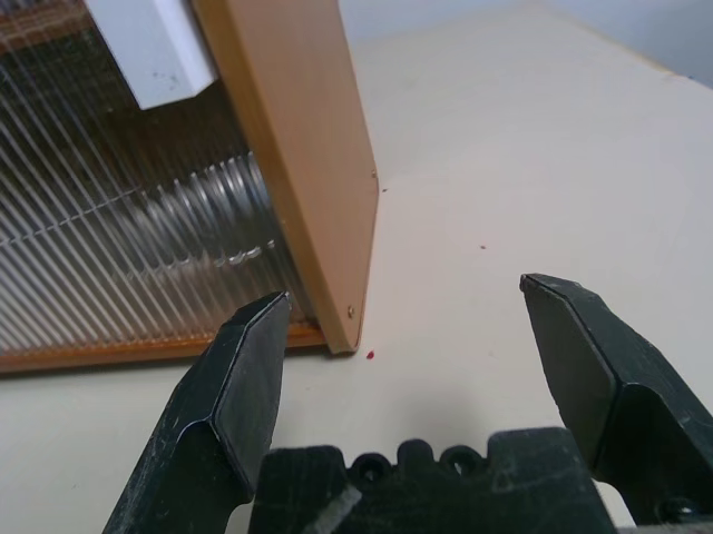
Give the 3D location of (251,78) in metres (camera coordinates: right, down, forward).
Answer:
(-0.026, -0.048, 0.114)

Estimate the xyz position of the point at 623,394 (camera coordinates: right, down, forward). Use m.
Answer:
(0.041, 0.020, 0.065)

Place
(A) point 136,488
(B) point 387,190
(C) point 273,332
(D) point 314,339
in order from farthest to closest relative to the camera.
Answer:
1. (B) point 387,190
2. (D) point 314,339
3. (C) point 273,332
4. (A) point 136,488

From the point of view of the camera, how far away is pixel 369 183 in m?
0.260

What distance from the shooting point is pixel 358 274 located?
20.2 cm

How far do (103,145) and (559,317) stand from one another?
0.137 meters

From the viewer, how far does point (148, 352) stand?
19.2cm

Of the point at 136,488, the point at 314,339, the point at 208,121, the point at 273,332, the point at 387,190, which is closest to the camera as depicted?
the point at 136,488

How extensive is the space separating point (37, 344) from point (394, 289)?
0.166m

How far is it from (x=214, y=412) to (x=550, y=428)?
49 mm

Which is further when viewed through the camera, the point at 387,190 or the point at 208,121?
the point at 387,190

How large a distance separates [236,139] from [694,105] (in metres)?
0.317

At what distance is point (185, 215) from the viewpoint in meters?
0.151

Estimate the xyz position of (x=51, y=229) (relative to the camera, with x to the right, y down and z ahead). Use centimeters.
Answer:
(-10.9, -1.2, 15.8)

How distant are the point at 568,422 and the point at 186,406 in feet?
0.223

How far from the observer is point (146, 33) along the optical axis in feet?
0.338

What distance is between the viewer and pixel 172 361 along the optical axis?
0.201 metres

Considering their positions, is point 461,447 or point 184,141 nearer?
point 461,447

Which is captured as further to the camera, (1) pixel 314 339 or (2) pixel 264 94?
(1) pixel 314 339

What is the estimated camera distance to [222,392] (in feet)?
0.228

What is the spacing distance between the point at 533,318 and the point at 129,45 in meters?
0.116

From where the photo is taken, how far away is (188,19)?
0.345ft

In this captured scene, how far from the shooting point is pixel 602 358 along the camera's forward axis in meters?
0.070
